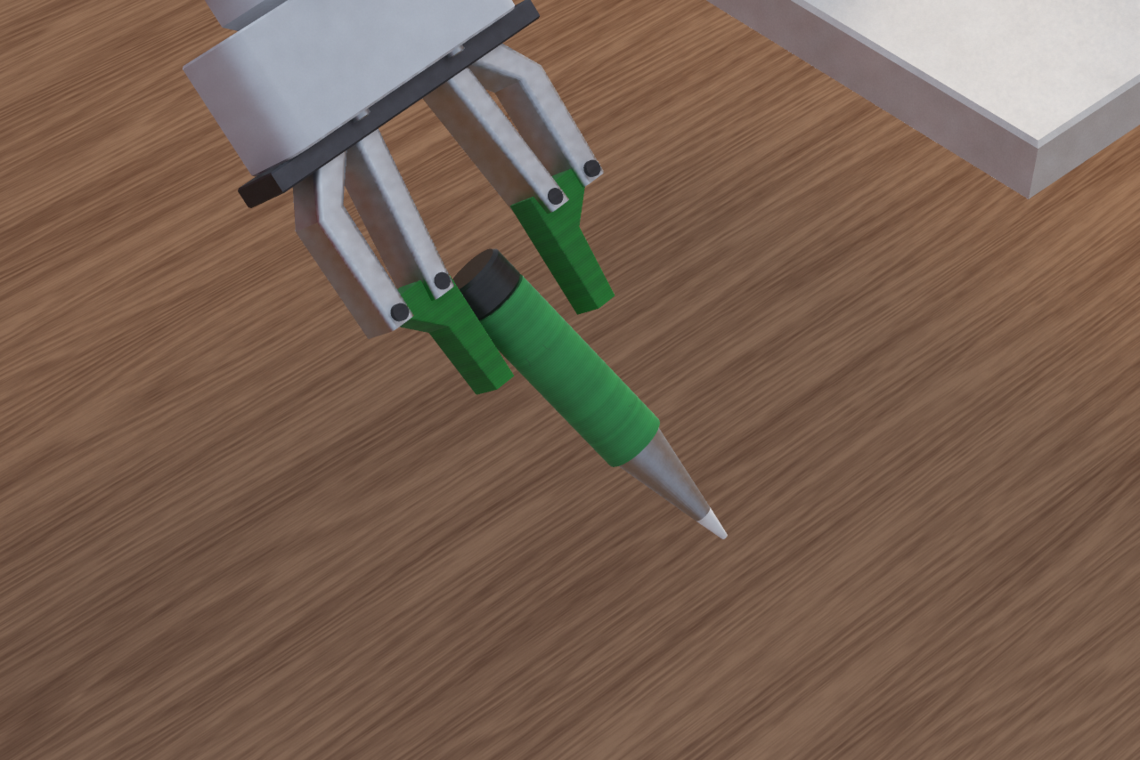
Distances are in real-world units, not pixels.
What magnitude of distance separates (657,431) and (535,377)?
0.038m

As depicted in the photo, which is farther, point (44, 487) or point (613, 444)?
point (44, 487)

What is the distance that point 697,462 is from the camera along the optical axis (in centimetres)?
185.3

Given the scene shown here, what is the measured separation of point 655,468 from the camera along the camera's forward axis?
617 mm

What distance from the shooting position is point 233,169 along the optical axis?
211.4 centimetres

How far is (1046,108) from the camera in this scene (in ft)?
3.024

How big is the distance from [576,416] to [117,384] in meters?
1.358

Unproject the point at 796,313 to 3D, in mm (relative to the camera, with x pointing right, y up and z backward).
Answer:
(195, 57, -1979)

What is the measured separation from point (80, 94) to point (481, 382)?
167.9 centimetres

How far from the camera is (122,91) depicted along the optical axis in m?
2.197

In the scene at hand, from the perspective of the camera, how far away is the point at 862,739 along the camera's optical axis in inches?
65.28

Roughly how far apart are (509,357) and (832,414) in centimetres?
131.0

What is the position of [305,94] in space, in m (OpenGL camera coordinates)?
(-0.065, 0.070, -0.564)

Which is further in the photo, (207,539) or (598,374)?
(207,539)

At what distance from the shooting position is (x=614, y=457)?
0.614m

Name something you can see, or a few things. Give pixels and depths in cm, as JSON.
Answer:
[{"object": "marker", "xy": [577, 382], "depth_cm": 60.4}]

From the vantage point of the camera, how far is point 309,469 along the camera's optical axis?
184.5cm

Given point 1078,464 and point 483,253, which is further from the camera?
point 1078,464
